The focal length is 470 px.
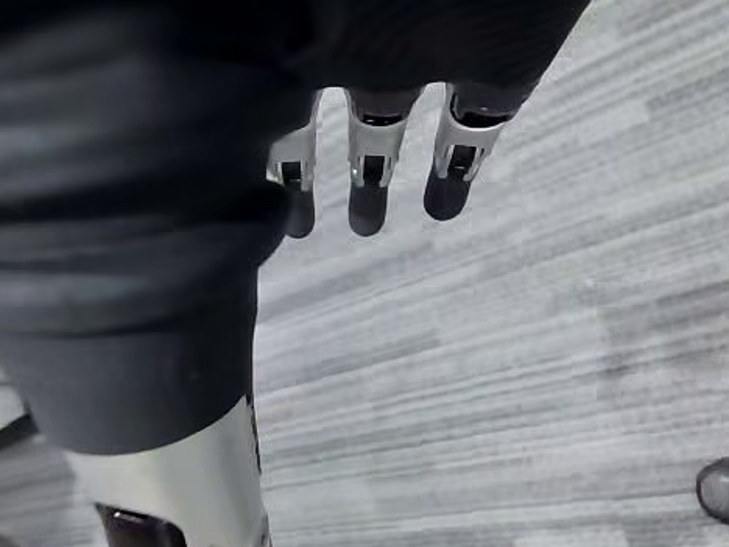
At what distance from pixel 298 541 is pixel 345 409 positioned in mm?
201

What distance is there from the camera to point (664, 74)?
60.8 cm

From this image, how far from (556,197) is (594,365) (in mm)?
207

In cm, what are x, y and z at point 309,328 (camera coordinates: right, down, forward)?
(-8.7, 8.3, 71.9)

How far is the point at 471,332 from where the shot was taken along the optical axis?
612 millimetres

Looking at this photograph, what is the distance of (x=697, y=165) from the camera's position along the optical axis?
0.567 metres

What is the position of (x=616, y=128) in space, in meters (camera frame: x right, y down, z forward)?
(0.291, -0.167, 0.613)

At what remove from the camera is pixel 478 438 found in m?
0.572

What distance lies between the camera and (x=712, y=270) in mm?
534

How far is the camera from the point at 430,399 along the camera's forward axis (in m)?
0.608

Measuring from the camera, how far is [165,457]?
60 millimetres

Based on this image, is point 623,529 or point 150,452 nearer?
point 150,452

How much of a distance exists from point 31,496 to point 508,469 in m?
1.008

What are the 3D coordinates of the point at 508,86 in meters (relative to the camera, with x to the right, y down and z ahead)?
(0.024, -0.031, 0.087)

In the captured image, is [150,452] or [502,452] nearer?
[150,452]

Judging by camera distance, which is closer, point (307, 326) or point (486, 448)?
point (486, 448)

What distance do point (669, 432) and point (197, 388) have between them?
0.577 metres

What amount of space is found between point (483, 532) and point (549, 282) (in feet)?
0.996

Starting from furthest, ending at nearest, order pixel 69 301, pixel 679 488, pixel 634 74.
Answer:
1. pixel 634 74
2. pixel 679 488
3. pixel 69 301

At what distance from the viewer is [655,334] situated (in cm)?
53.7

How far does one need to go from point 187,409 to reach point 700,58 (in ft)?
2.342

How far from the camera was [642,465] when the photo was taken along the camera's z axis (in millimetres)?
506

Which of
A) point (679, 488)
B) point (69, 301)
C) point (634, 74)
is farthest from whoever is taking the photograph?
point (634, 74)
